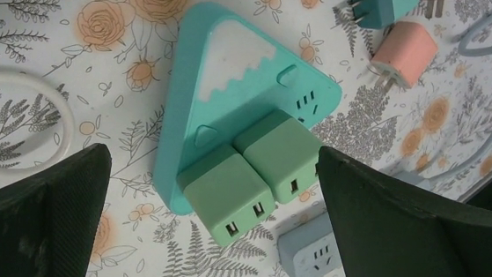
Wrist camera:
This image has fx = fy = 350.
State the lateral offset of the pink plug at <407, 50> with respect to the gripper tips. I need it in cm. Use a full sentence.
To line the gripper up with the pink plug at <407, 50>, it needs to move 16.1 cm right.
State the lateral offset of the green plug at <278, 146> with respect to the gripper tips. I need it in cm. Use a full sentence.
To line the gripper up with the green plug at <278, 146>, it needs to move 3.9 cm right.
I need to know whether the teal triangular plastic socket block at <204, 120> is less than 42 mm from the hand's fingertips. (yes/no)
No
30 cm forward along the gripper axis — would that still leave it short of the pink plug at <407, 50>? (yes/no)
No
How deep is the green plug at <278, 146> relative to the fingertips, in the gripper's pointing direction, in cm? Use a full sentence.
The approach-axis offset between the TCP and the green plug at <278, 146> is 3.2 cm.
